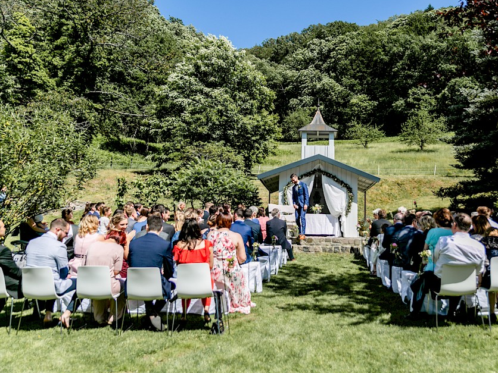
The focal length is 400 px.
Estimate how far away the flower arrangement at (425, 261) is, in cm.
567.8
